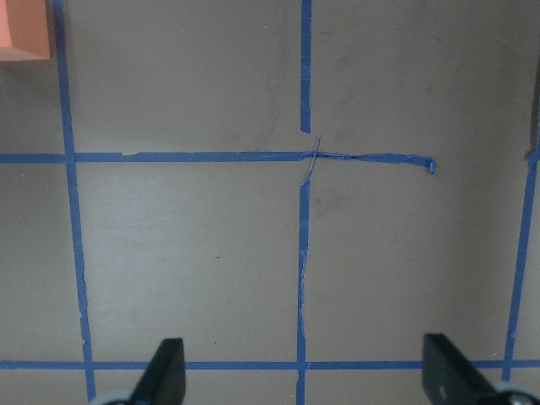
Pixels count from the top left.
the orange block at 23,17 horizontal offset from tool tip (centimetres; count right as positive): -23.3
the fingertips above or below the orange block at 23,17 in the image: below
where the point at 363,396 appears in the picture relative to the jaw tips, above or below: below
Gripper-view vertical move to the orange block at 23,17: up
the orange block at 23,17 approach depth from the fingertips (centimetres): 20.2
